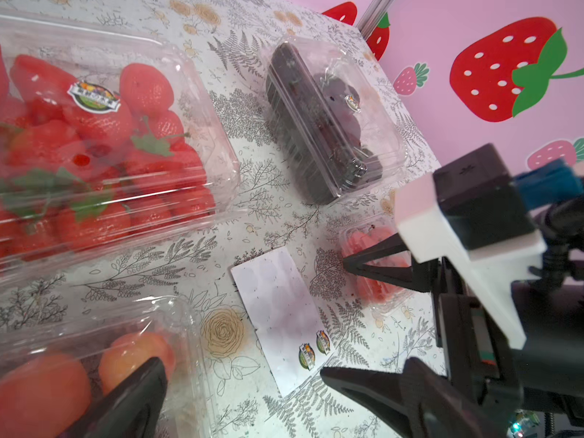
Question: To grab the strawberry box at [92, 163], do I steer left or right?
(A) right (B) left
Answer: (B) left

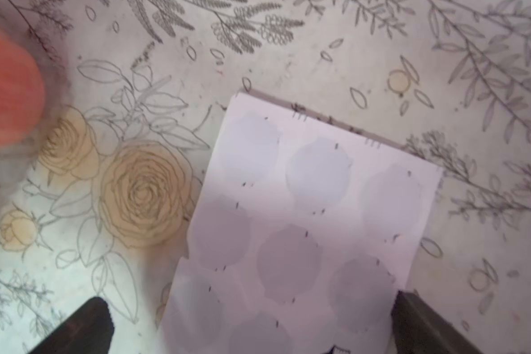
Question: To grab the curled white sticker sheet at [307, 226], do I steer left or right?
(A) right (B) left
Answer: (A) right

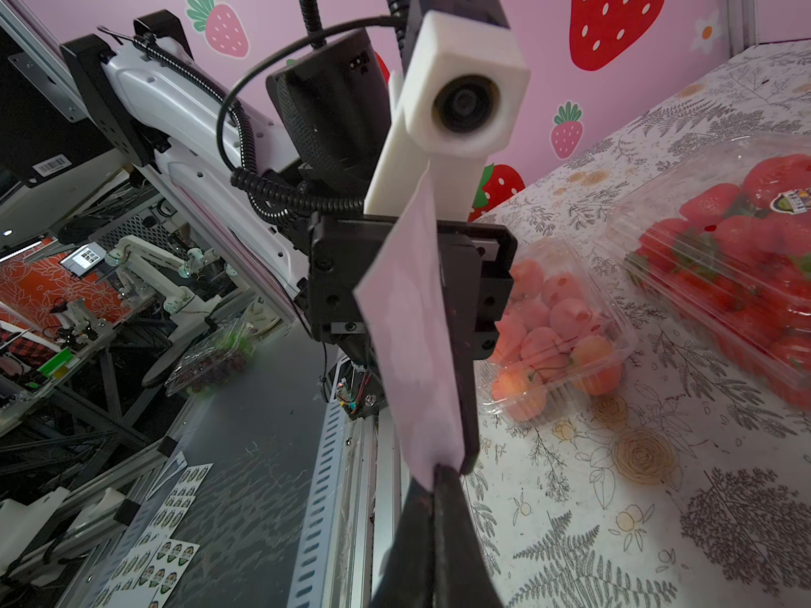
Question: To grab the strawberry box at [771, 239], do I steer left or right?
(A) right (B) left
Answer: (A) right

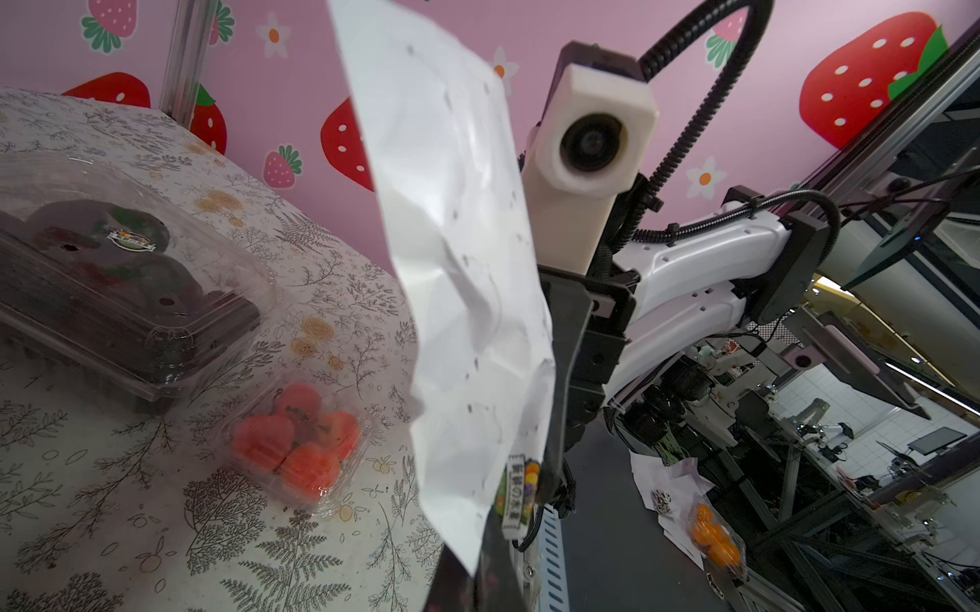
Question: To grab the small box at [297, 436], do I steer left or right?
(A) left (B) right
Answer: (A) left

